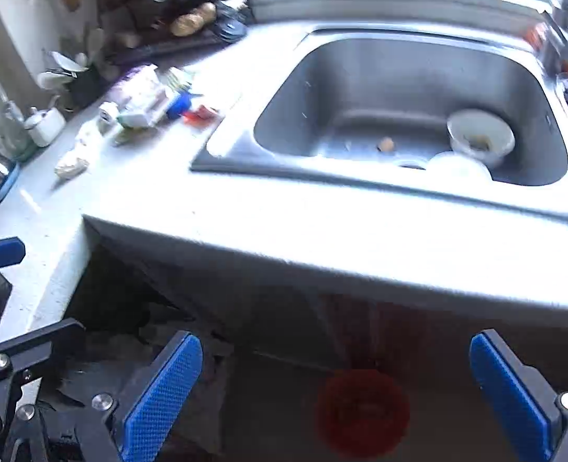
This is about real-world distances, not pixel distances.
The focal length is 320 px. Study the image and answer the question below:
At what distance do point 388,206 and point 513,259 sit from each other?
0.363 ft

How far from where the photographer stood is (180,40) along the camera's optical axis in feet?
1.854

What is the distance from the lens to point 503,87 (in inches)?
16.43

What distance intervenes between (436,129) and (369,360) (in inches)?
19.59

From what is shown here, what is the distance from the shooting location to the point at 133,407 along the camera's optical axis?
0.218 ft

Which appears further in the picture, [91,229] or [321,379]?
[321,379]

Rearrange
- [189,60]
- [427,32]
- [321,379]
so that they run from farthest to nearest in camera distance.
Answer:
[321,379]
[189,60]
[427,32]

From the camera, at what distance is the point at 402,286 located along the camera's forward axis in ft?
0.703

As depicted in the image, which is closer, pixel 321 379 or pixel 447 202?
pixel 447 202

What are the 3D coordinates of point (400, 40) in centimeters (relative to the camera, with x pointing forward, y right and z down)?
(45.9, 18.9, -33.8)

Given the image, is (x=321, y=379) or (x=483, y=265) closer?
(x=483, y=265)

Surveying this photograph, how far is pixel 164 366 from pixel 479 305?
0.212 metres

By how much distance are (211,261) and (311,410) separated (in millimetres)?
706

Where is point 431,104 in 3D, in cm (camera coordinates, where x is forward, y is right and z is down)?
(52.9, 27.4, -24.8)

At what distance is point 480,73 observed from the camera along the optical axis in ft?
1.422

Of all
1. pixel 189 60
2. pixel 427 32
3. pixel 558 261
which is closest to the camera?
pixel 558 261

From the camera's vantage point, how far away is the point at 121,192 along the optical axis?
0.350m

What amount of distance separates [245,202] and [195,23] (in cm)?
44.7

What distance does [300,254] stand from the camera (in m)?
0.243

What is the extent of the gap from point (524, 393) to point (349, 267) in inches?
6.69

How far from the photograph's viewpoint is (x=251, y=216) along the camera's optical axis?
276 millimetres

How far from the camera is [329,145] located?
0.587 meters

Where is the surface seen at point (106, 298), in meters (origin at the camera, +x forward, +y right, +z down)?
(0.554, -0.359, 0.128)
